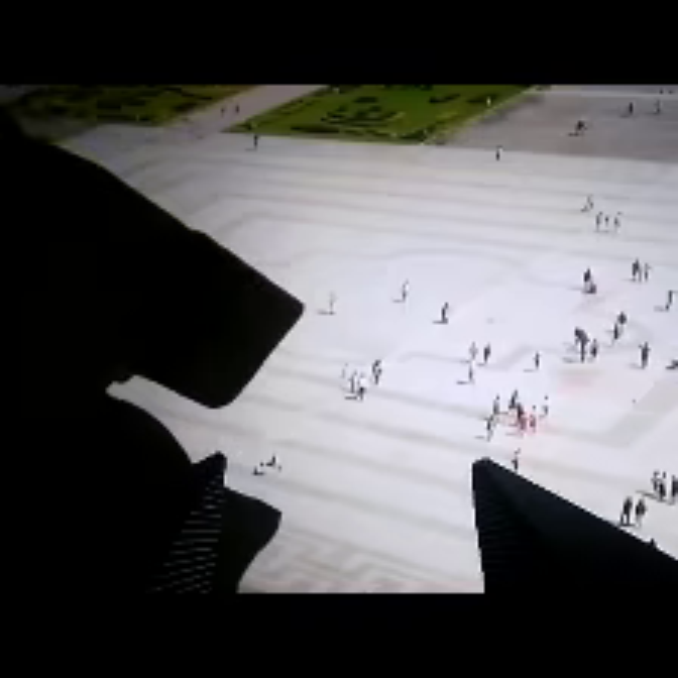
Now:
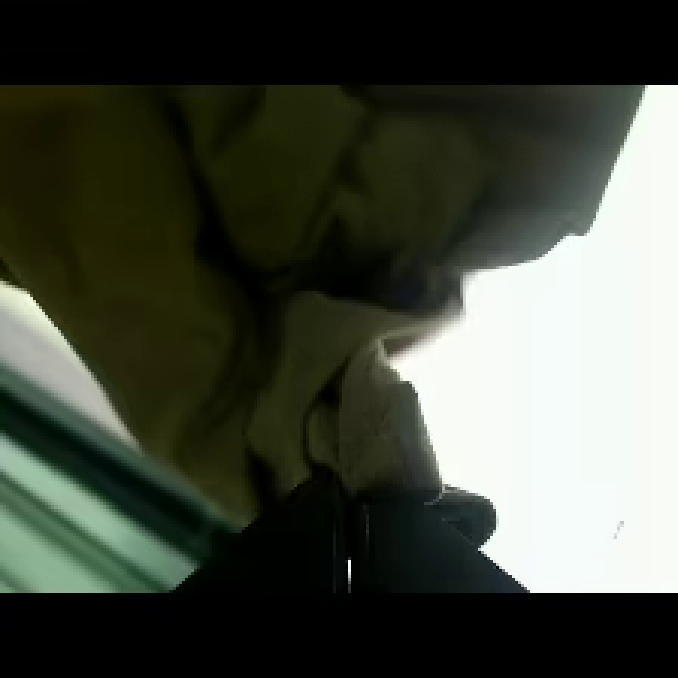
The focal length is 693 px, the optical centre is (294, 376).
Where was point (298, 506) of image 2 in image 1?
on the gripper
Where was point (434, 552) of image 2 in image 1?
on the gripper
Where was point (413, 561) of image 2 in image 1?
on the gripper
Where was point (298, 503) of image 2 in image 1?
on the gripper
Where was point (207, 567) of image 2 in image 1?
on the gripper
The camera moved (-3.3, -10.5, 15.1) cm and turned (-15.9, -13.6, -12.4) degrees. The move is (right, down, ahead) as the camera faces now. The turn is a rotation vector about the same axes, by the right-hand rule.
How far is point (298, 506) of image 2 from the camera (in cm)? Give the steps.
In image 1: it moves with the camera, so can't triangulate
Depth ≈ 13.2 cm
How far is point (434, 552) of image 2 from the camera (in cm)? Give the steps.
In image 1: it moves with the camera, so can't triangulate
Depth ≈ 11.2 cm
